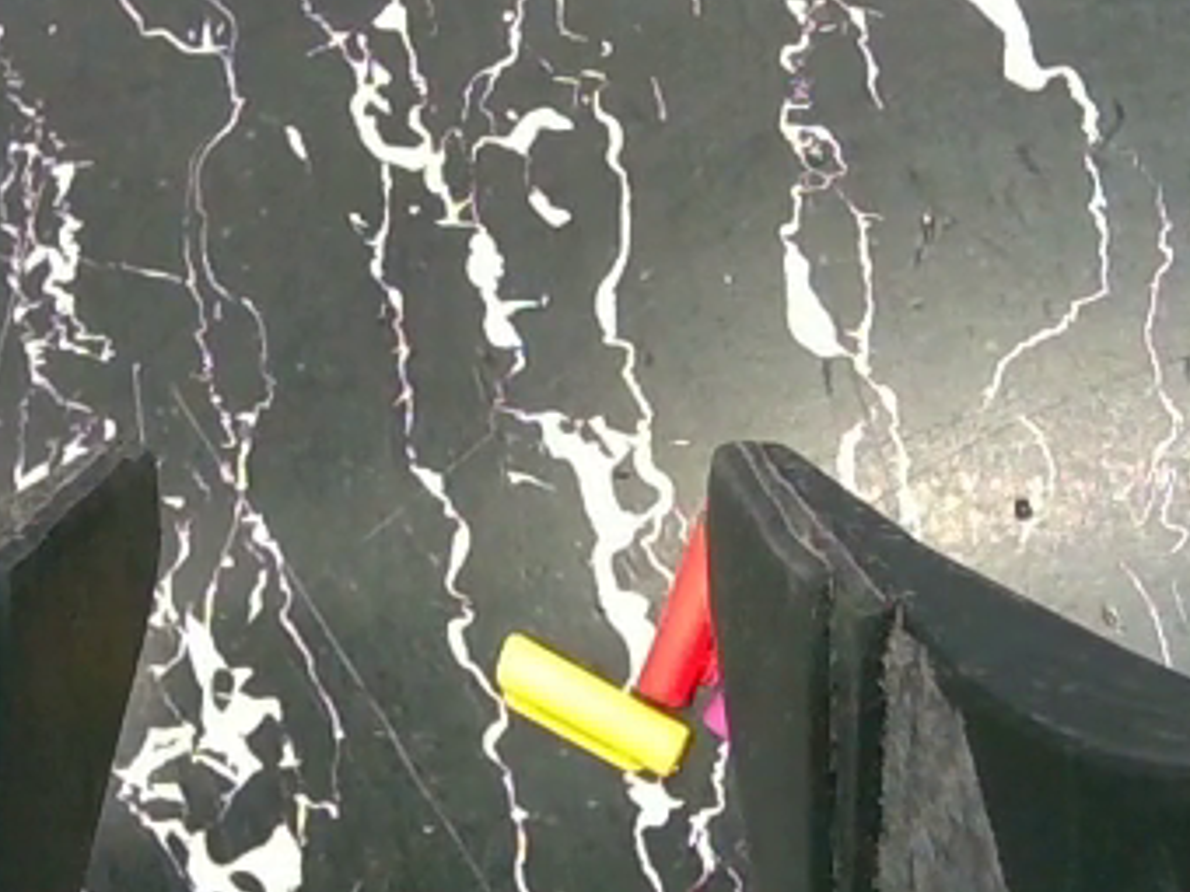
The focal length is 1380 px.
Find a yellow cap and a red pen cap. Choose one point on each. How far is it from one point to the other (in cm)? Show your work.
Yellow cap: at (544, 683), depth ≈ 28.6 cm
Red pen cap: at (684, 659), depth ≈ 27.9 cm
Difference in the image plane ≈ 2.9 cm
Depth difference = 28.6 − 27.9 = 0.7 cm
Straight-line distance = √(difference in the image plane² + depth difference²) = √(2.9² + 0.7²) = 3.0 cm
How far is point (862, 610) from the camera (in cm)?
9.4
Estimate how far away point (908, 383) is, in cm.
28.8
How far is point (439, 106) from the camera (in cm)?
33.5
